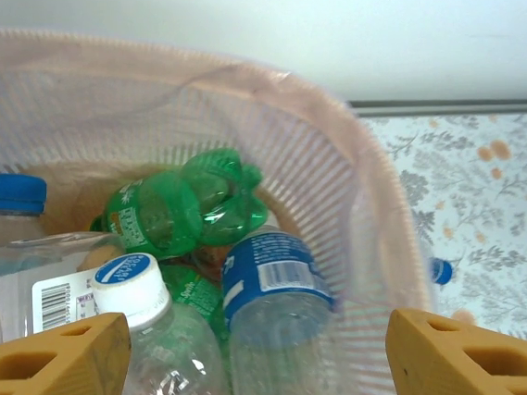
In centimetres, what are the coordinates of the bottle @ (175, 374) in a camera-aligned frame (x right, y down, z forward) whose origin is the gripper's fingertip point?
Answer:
(-3.7, 4.9, 7.5)
